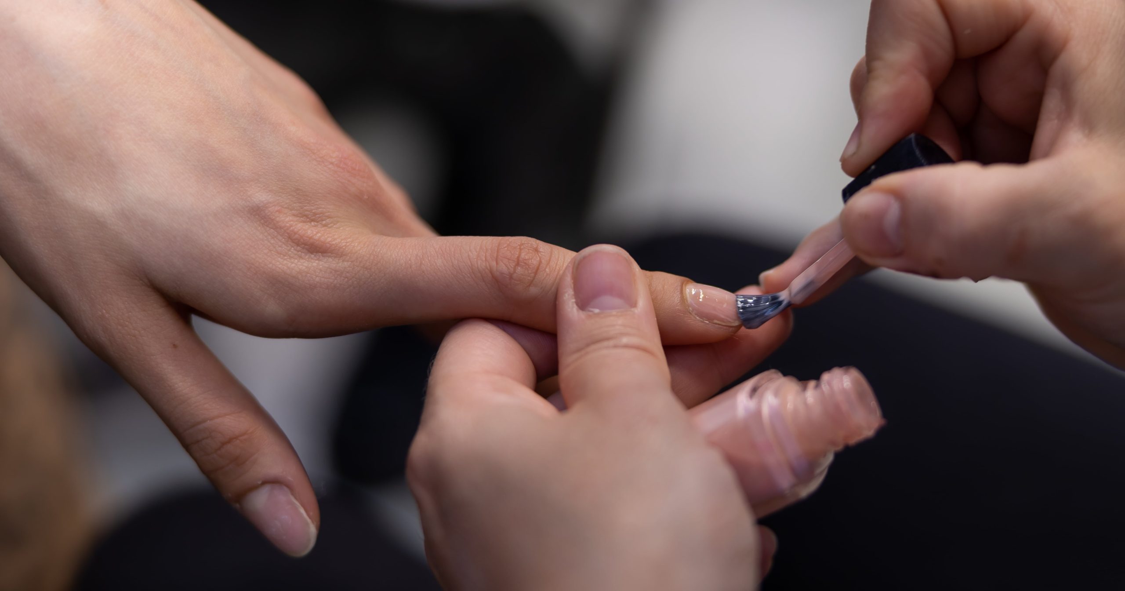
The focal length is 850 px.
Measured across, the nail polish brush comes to 1.1cm.
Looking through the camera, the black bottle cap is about 16.9cm away.
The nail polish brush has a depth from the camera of 17.5cm.
